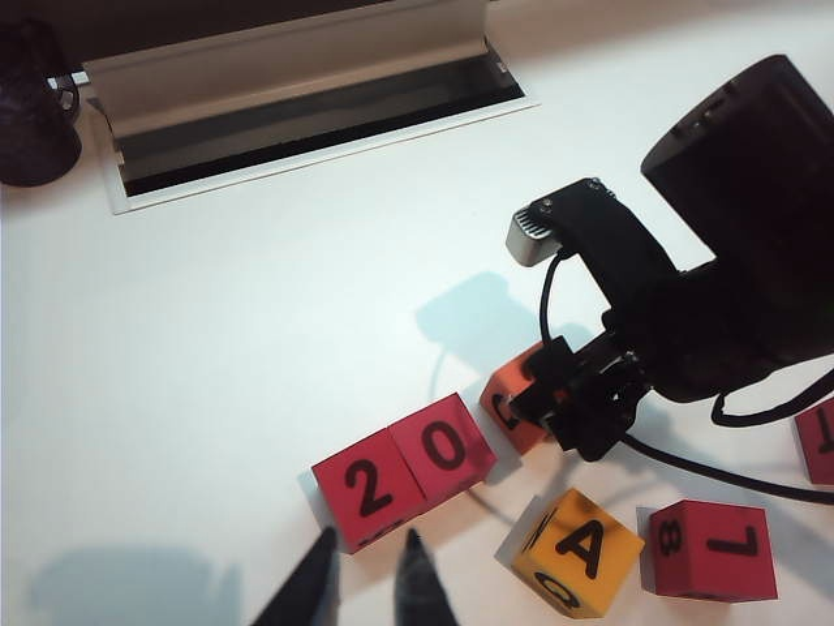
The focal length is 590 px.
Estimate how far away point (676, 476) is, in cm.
41.7
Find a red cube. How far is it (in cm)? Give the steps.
Location: (369, 488)
Endpoints: (347, 449), (389, 530)
Span in the image = sqrt((389 - 347)^2 + (530 - 449)^2) = 91 px
Real span ≈ 5.2 cm
Distance from the camera = focal length * real span / span in the image = 590 * 5.2 / 91 = 33.7 cm
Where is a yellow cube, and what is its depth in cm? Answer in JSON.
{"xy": [577, 554], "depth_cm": 33.9}
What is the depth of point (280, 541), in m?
0.376
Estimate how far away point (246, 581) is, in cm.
36.4
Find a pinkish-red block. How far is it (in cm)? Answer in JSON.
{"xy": [710, 547], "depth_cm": 34.8}
